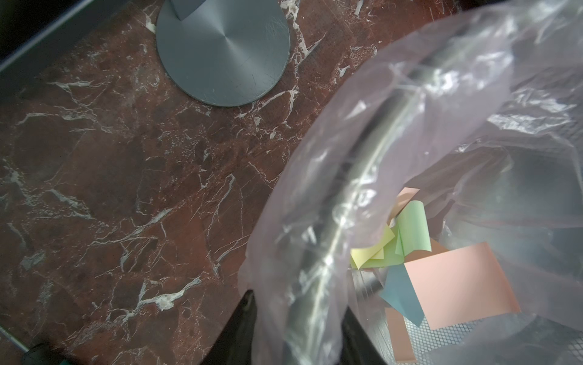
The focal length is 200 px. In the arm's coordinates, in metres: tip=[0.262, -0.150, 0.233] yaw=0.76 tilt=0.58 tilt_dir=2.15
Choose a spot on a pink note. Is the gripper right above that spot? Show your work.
Pink note: pixel (458, 279)
Where the gripper would land: (274, 230)
Gap right in the image: about 0.163 m
Gap up in the image: about -0.025 m
Image right, in the arm's axes = (cos(yaw), sin(yaw)) = (cos(0.76), sin(0.76)) = (0.725, 0.689)
Image up, in the arm's axes = (-sin(yaw), cos(yaw)) = (-0.689, 0.725)
Move = gap right * image right + gap up * image up = 0.163 * (0.725, 0.689) + (-0.025) * (-0.689, 0.725) = (0.135, 0.094) m
Goal = tip + move = (0.262, -0.150) + (0.135, 0.094) = (0.397, -0.056) m
Length of the move = sqrt(0.135^2 + 0.094^2) = 0.165 m
Lined up (within 0.02 m)? 0.165 >= 0.02, so no
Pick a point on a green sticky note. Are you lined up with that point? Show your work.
Green sticky note: pixel (411, 219)
Where the gripper would land: (274, 230)
Gap right in the image: about 0.153 m
Gap up in the image: about 0.022 m
Image right, in the arm's axes = (cos(yaw), sin(yaw)) = (cos(0.76), sin(0.76)) = (0.725, 0.689)
Image up, in the arm's axes = (-sin(yaw), cos(yaw)) = (-0.689, 0.725)
Move = gap right * image right + gap up * image up = 0.153 * (0.725, 0.689) + 0.022 * (-0.689, 0.725) = (0.096, 0.121) m
Goal = tip + move = (0.262, -0.150) + (0.096, 0.121) = (0.358, -0.029) m
Length of the move = sqrt(0.096^2 + 0.121^2) = 0.154 m
Lined up (within 0.02 m)? 0.154 >= 0.02, so no
